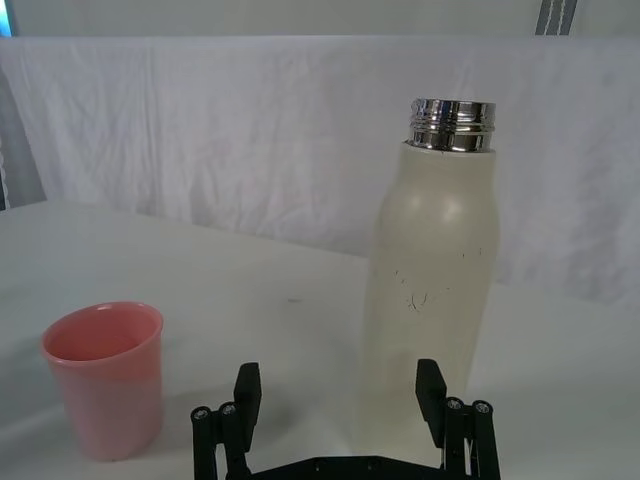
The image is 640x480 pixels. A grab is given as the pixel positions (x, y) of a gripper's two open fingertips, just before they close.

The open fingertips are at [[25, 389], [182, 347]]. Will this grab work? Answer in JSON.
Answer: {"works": true}

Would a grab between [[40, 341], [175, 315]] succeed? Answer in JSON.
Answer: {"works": false, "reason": "slips"}

